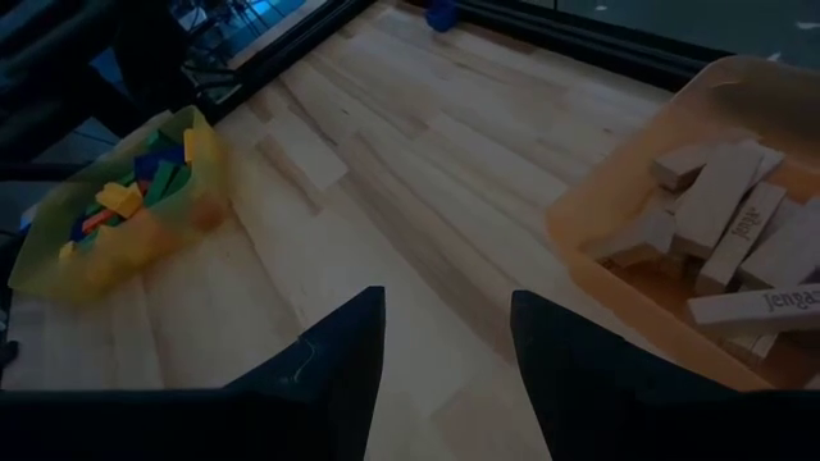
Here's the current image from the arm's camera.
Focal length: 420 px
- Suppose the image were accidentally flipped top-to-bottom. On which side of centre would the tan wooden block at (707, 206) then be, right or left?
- right
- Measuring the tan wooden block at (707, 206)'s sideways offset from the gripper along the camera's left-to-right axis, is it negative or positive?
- positive
